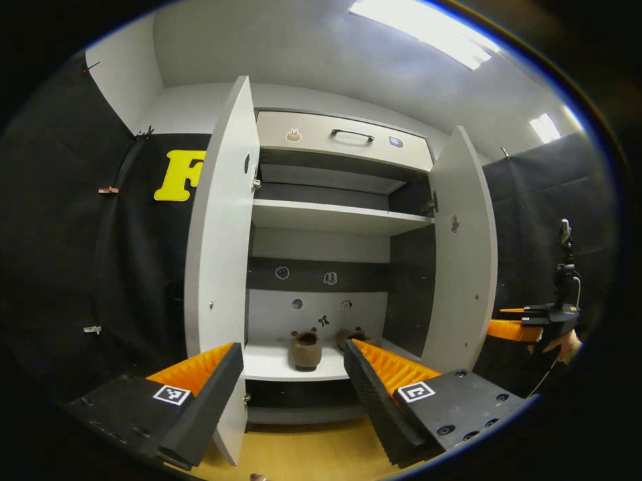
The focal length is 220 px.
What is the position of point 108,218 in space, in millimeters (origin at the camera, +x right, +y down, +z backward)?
(-922, -121, -580)

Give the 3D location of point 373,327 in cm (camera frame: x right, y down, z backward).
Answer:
(19.9, 35.2, -69.7)

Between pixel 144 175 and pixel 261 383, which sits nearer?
pixel 261 383

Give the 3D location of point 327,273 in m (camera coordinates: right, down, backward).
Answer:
(0.023, 0.124, -0.698)

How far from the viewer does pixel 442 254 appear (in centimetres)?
46.7

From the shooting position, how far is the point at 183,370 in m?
0.08

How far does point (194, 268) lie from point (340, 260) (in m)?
0.58

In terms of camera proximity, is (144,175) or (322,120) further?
(144,175)

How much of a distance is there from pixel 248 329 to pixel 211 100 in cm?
174.3

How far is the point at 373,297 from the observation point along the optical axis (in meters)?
0.71

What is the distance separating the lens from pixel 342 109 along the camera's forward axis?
1.71 meters

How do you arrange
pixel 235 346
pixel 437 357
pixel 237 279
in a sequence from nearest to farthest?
1. pixel 235 346
2. pixel 237 279
3. pixel 437 357

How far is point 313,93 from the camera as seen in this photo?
5.516 ft

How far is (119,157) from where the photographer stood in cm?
60.2

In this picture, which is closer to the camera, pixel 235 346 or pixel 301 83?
pixel 235 346

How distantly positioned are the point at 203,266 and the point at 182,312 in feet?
2.56

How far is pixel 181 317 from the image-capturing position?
707 millimetres

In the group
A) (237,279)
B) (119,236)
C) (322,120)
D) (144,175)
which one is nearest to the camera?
(237,279)

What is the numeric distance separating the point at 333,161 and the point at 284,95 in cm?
174.4

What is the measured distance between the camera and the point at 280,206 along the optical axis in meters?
0.46

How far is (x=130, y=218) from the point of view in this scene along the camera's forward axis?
651 millimetres

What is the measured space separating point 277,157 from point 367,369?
21.31 inches

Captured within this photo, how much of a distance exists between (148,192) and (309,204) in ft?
2.58
